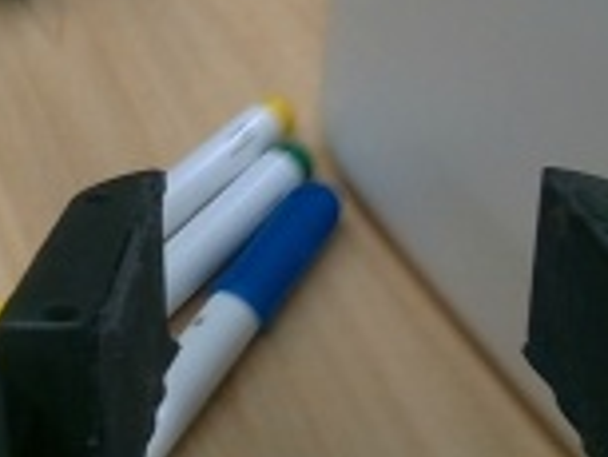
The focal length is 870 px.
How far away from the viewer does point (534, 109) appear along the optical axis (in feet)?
0.544

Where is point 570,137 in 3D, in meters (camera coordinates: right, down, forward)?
(0.049, -0.017, 0.161)

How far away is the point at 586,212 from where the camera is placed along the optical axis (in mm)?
90

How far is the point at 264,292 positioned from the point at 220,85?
0.297 ft

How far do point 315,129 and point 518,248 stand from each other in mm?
99

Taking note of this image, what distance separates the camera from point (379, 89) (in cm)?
21.5

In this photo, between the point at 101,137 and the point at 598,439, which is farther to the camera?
the point at 101,137

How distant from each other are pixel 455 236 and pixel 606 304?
12.8 centimetres

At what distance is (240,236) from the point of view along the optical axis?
231 millimetres

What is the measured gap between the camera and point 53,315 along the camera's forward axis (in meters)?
0.073

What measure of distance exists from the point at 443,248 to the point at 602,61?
8.4 centimetres

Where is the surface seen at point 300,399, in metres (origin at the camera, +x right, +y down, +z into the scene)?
(-0.001, 0.042, 0.219)

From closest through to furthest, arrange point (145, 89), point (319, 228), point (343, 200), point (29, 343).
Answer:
point (29, 343) → point (319, 228) → point (343, 200) → point (145, 89)

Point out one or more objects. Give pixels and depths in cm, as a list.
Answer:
- blue marker (264, 284): 21.9 cm

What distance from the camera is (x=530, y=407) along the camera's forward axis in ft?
0.733

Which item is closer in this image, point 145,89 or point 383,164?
point 383,164

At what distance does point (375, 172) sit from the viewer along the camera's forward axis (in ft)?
0.769

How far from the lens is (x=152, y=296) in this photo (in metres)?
0.091
